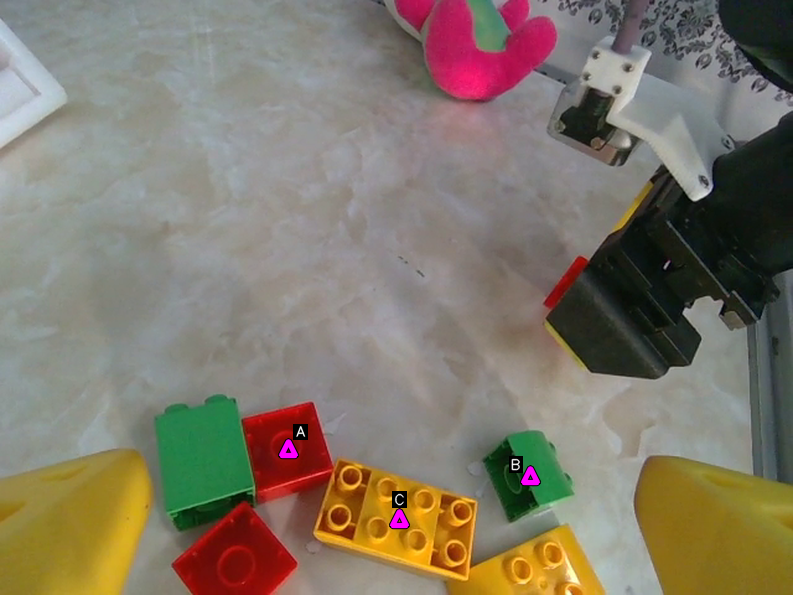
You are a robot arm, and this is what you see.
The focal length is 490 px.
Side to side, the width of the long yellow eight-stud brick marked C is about 0.032 m.
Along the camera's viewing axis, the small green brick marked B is 0.207 m out.
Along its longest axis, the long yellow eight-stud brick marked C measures 0.063 m.
